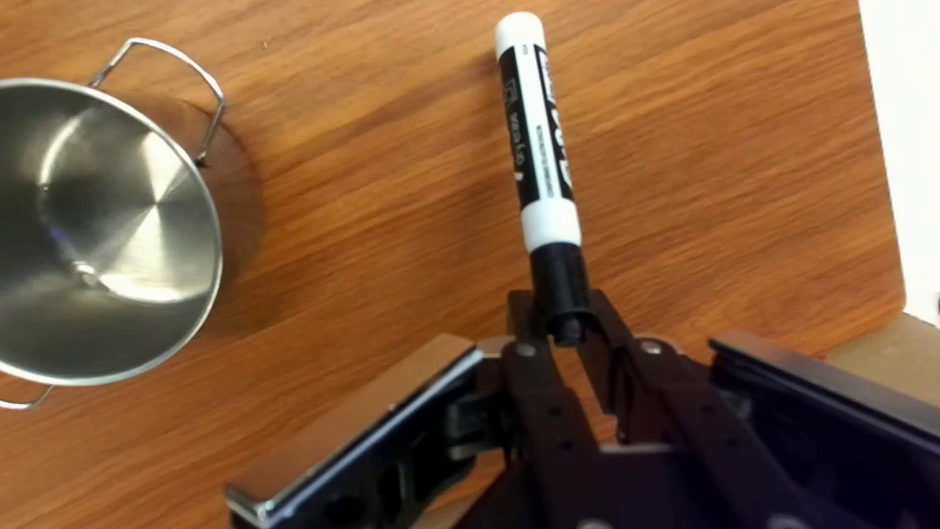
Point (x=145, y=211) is 0.00m above the table.
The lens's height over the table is 0.25m.
